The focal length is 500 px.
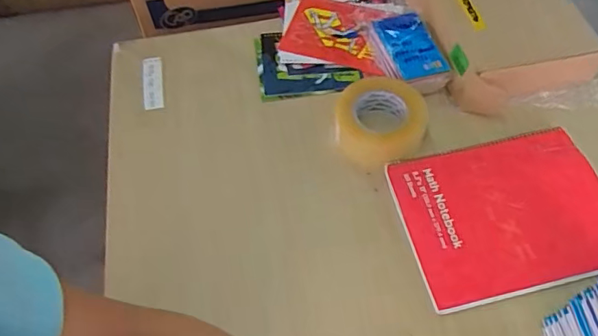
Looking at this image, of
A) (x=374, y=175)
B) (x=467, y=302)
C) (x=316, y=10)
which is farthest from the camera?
(x=316, y=10)

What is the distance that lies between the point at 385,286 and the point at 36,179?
5.607ft

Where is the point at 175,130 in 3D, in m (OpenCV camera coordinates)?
(-0.206, -0.062, 0.836)

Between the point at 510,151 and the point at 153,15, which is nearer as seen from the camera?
the point at 510,151

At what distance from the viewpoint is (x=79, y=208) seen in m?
1.861

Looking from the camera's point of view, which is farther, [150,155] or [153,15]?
[153,15]

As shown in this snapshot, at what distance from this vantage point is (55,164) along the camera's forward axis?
77.49 inches

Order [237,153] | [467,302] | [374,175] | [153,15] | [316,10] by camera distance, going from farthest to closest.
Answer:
[153,15], [316,10], [237,153], [374,175], [467,302]

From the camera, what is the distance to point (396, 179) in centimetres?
71.8

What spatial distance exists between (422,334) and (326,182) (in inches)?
10.16

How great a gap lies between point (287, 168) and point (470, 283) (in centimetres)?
31.8

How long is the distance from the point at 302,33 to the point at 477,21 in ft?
0.982

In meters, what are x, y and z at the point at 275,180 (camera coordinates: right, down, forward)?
(-0.038, 0.020, 0.795)

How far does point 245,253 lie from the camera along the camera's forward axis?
2.563ft

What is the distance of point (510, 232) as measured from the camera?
2.200ft

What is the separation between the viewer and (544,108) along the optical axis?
79.3cm

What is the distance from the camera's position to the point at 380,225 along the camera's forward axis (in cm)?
71.4

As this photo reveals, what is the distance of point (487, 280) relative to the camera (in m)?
0.633

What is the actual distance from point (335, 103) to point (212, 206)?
25.9 cm

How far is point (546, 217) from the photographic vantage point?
67.4 cm

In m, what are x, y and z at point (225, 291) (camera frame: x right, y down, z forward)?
(-0.112, 0.189, 0.765)

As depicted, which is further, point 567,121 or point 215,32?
point 215,32

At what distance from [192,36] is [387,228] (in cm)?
53.2
